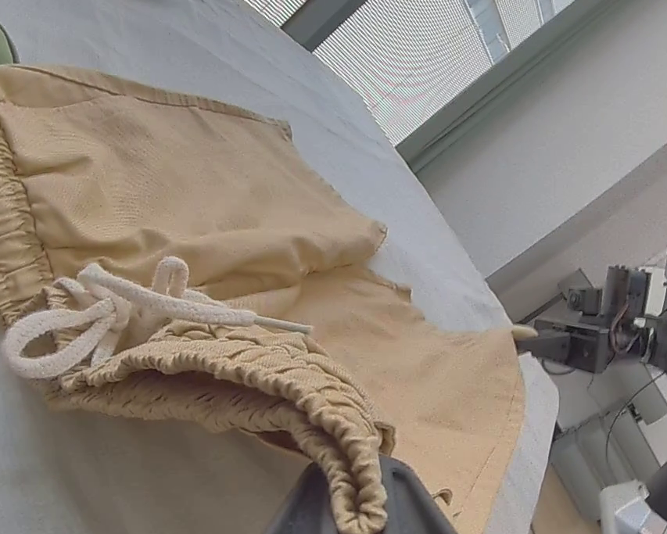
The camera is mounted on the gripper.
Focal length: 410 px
Q1. quick q: the surface at (659, 438) under 80cm from the cam?
A: No B: Yes
A1. A

Q2. Seen from the camera, which is farther off, the surface at (545, 431) or the surface at (471, 152)?
A: the surface at (471, 152) B: the surface at (545, 431)
A2. A

Q3. Find the distance between the surface at (580, 491) and the camera.
A: 66cm B: 201cm C: 37cm D: 115cm
A3. B

Q4. Measure the surface at (389, 256) to the surface at (579, 149), straight line.
A: 185cm B: 299cm
A4. A

Q5. Tell me the distance from the camera to the surface at (579, 149).
A: 187cm B: 1018cm C: 329cm D: 579cm
A5. A

Q6. Which one is closer to the lens, the surface at (389, 256) or the surface at (392, 210), in this image?
A: the surface at (392, 210) B: the surface at (389, 256)
A6. B

Q7. Tell me how far it is between the surface at (659, 438) and the surface at (392, 210).
A: 123cm B: 31cm C: 246cm D: 62cm
A7. C

